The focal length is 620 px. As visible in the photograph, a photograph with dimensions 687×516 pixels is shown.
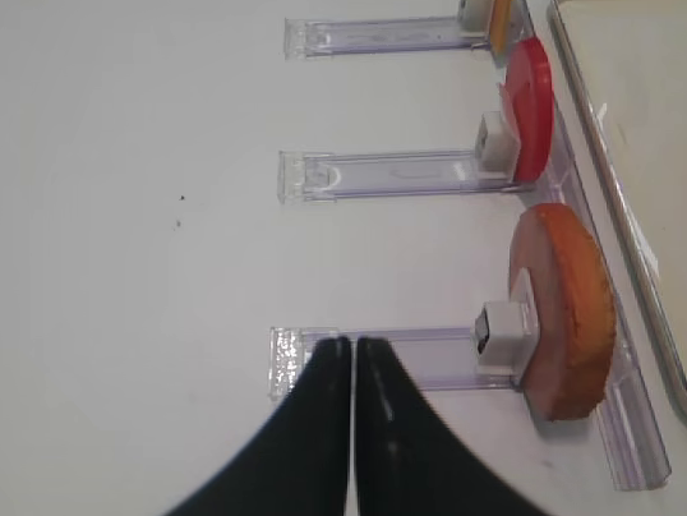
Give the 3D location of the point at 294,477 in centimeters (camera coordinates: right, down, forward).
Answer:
(-0.6, 2.5, 7.3)

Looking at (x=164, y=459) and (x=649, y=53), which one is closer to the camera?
(x=164, y=459)

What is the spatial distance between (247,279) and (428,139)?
0.151 m

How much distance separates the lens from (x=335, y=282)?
36.2 centimetres

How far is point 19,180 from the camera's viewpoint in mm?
424

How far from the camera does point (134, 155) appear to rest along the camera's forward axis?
0.428 metres

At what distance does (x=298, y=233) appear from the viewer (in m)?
0.383

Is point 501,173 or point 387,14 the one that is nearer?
point 501,173

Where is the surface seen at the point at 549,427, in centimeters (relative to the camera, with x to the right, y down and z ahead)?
(10.0, 8.2, 31.1)

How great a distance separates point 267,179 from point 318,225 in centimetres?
5.2

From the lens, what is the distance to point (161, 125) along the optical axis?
0.440m

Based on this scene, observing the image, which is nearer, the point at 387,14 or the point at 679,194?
the point at 679,194

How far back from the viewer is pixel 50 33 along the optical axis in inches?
19.68

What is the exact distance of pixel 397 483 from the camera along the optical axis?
71 millimetres

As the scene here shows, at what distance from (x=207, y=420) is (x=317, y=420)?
0.259 meters

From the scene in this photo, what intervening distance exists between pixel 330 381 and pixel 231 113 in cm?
37.5

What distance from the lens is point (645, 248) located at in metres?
0.351

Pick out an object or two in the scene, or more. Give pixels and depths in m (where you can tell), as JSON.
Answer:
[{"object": "orange speckled bun", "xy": [565, 311], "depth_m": 0.254}, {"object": "clear plastic rack", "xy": [442, 359]}]
